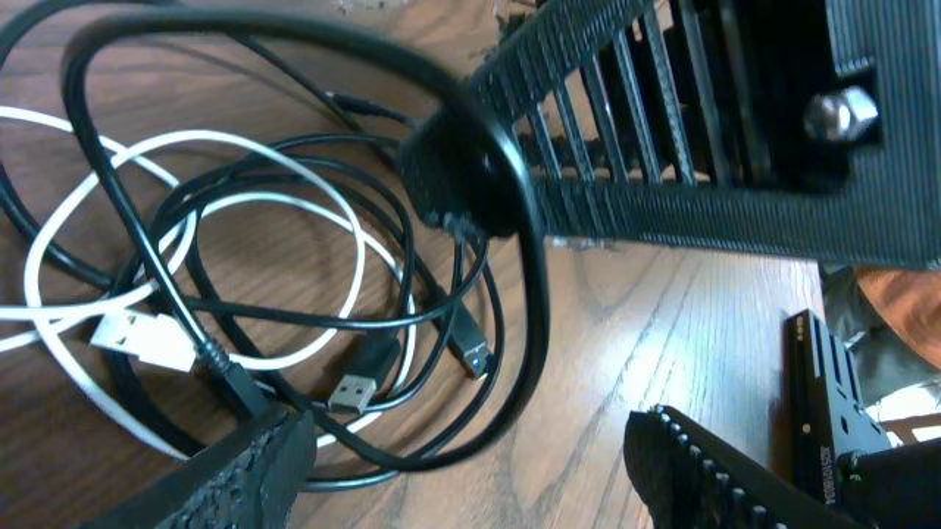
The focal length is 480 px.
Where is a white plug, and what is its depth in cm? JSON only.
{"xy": [141, 335], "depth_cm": 13.4}
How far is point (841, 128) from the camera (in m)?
0.061
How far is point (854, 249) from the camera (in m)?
0.065
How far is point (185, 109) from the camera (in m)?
0.204
